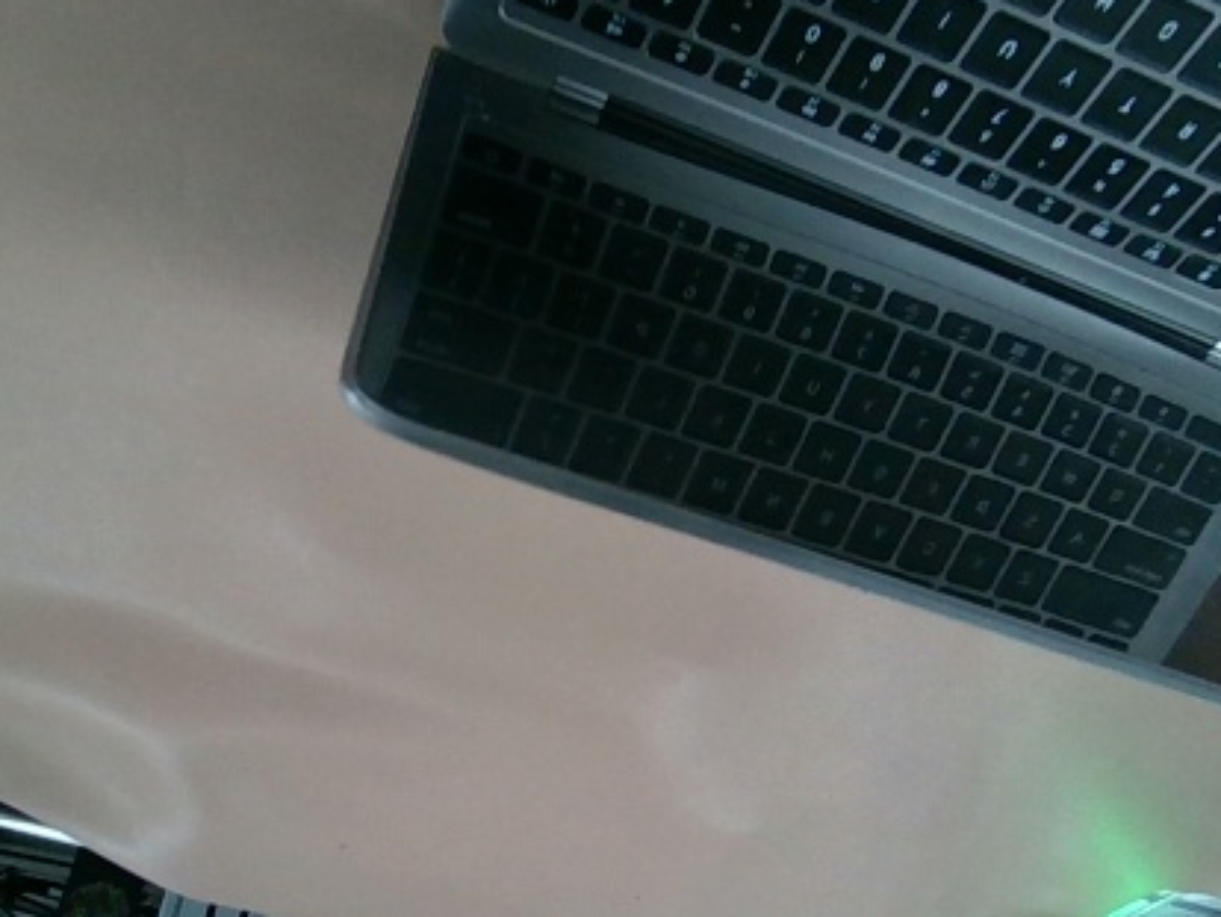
Operator: Would the laptop get closer to the centre if the camera's view shifted right?
Robot: Yes
Operator: If the camera turned away from the laptop by mistake, from which edge of the view would the laptop leave, left or right?
Robot: Right
